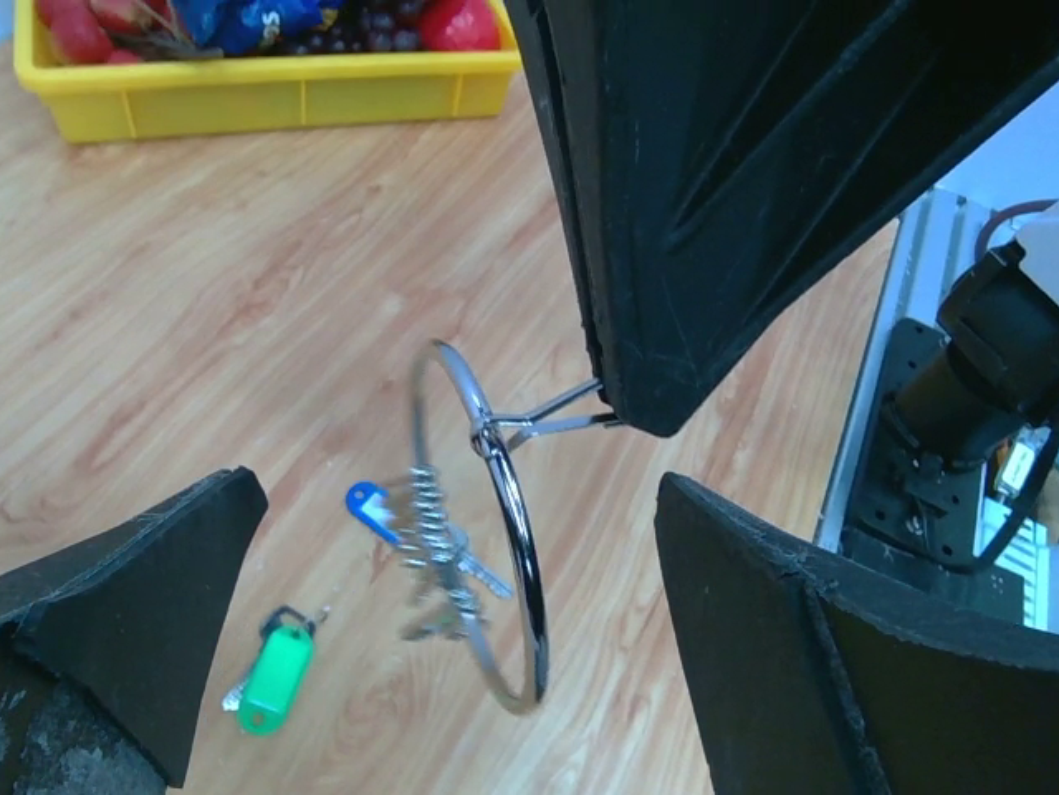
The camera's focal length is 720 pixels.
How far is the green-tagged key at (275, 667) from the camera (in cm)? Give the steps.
True span ≈ 5.5 cm
Edges: (245, 729), (302, 615)
Span in the image = √((302 - 245)² + (729 - 615)²) = 127 px
Depth = focal length · true span / span in the image = 720 · 5.5 / 127 = 31.2 cm
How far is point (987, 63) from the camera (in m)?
0.087
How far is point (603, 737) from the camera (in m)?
0.334
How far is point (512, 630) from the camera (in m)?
0.358
